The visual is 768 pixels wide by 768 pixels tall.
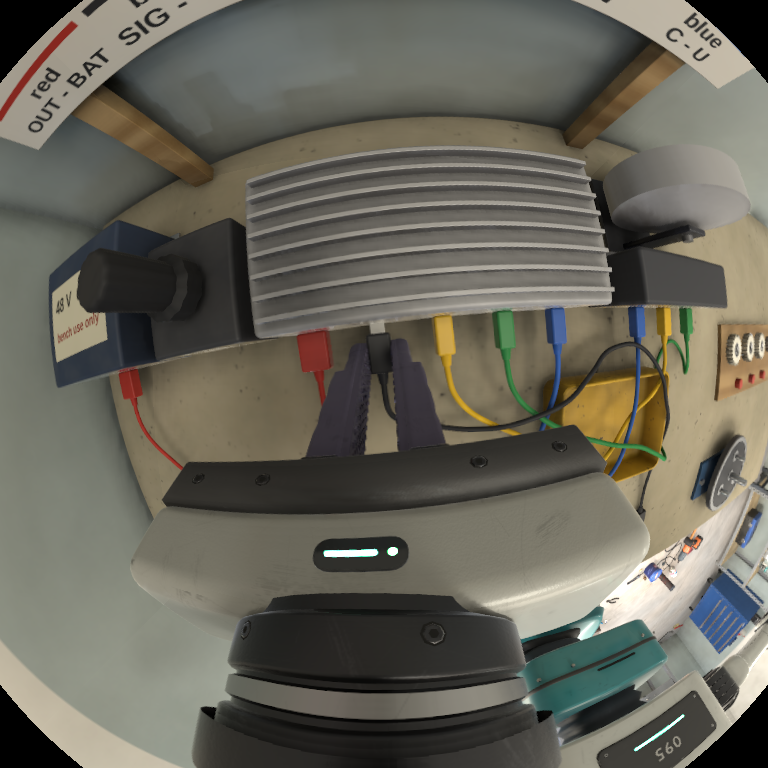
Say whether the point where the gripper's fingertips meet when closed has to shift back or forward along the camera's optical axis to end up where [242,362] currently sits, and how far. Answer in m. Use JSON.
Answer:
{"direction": "forward", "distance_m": 0.044}

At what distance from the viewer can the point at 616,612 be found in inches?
53.31

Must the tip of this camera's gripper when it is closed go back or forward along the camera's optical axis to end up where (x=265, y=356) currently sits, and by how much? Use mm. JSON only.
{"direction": "forward", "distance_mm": 43}

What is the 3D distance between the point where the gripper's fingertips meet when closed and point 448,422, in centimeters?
9.4

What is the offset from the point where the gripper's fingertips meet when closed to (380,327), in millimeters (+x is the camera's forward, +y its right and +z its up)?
(-6, 0, 20)

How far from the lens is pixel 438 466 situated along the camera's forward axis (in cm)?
7.2

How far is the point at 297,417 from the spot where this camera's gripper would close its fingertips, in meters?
0.105

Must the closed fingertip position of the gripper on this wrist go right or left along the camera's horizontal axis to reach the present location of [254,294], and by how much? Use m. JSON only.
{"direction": "left", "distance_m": 0.075}

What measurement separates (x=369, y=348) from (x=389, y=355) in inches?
0.57

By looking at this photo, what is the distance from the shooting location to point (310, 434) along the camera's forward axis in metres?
0.262

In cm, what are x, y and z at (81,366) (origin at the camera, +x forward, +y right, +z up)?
(15.5, -25.8, 1.5)

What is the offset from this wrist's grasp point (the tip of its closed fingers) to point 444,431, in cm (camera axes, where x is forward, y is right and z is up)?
(5.0, 5.6, -6.2)

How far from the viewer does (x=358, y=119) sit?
0.207 metres

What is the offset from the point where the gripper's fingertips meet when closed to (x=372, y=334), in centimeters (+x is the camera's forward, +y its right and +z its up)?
(-0.8, -0.6, 1.5)

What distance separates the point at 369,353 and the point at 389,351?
1.4 cm

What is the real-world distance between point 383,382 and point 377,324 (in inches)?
1.61

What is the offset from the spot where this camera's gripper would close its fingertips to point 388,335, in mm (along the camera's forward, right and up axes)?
(-9, 5, 14)

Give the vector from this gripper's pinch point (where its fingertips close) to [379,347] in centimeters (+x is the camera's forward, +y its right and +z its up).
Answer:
(-0.7, -0.1, 0.6)

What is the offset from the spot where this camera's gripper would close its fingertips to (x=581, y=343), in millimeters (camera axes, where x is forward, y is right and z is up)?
(31, 193, 20)

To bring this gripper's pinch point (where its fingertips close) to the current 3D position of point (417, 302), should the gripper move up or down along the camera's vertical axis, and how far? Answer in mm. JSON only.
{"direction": "up", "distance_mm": 25}
